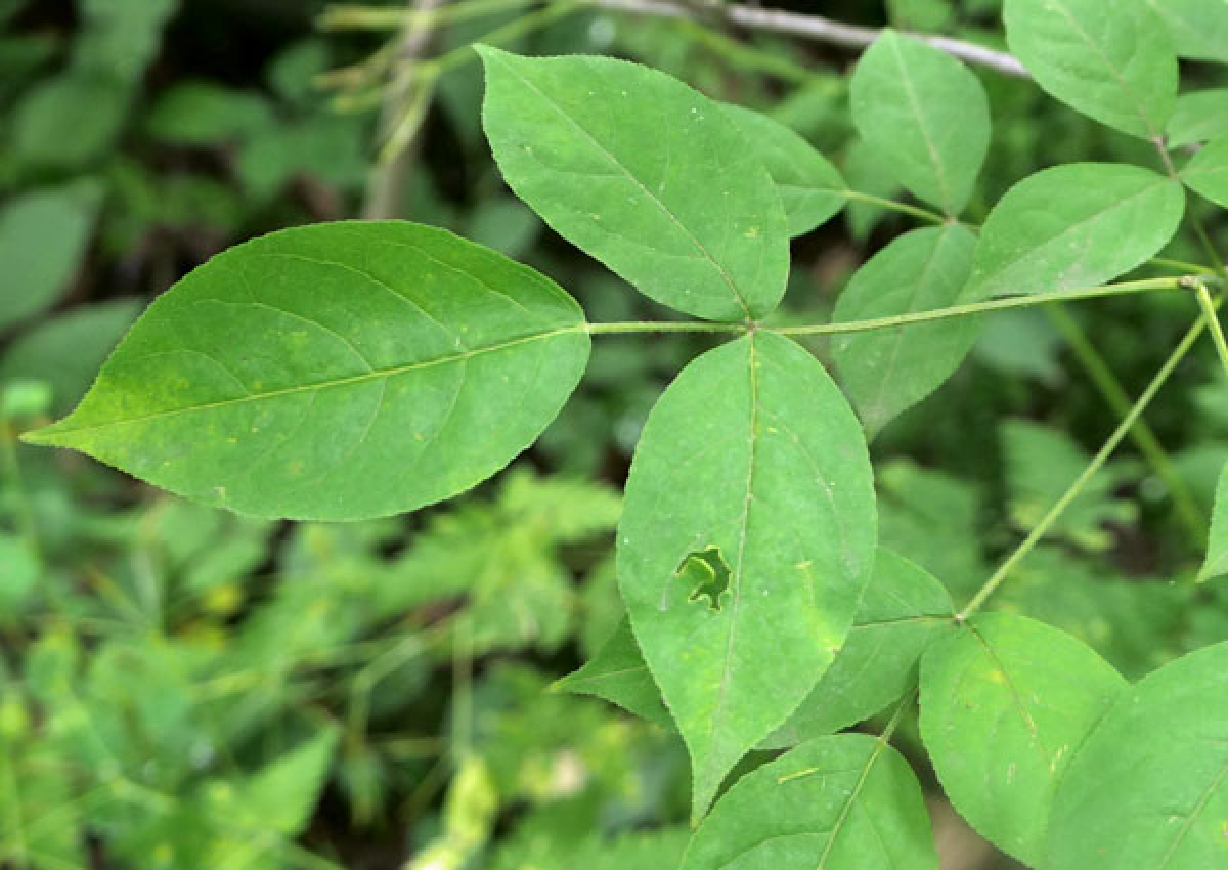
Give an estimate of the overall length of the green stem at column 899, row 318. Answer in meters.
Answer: 0.081 m
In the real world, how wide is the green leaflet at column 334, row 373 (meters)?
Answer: 0.037 m
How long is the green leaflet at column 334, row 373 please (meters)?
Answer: 0.071 m
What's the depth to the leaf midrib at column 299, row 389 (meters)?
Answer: 0.217 m
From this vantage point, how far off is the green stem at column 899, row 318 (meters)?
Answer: 0.228 m
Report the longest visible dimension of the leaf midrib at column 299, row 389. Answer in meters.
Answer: 0.069 m
